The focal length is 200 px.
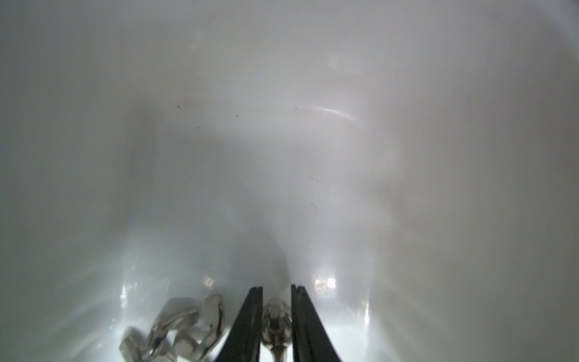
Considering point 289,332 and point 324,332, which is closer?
point 324,332

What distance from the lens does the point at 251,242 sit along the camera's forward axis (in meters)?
0.10

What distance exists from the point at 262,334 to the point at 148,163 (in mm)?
96

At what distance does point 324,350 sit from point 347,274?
52 mm

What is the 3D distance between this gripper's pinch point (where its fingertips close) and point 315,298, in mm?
22

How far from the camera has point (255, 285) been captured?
10.5 cm

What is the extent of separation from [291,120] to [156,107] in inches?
2.55

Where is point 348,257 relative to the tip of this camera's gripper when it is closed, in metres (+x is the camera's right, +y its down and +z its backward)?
(0.034, -0.013, -0.012)

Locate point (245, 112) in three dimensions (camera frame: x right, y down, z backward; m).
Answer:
(-0.018, -0.031, -0.099)

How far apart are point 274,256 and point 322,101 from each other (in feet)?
0.25

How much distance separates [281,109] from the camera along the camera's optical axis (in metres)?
0.10

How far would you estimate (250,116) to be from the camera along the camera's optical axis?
0.326 feet

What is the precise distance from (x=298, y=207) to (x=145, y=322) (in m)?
0.10

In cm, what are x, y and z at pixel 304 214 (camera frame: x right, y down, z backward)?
(1.1, 1.6, -10.4)

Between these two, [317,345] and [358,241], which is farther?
[358,241]

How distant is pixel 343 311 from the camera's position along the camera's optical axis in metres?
0.11

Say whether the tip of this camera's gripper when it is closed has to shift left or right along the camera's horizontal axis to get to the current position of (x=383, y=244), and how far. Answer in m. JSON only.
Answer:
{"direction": "right", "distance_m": 0.053}

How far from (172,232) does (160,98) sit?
61 millimetres

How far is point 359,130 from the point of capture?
4.01 inches

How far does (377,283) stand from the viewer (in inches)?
4.27

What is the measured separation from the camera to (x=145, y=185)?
0.10 meters

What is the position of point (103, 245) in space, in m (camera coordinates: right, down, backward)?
(-0.087, 0.029, -0.099)

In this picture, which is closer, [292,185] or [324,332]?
[324,332]

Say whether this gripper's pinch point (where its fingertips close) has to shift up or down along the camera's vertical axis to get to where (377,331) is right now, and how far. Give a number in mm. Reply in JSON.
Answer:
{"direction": "down", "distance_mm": 26}

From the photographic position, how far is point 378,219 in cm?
10.7
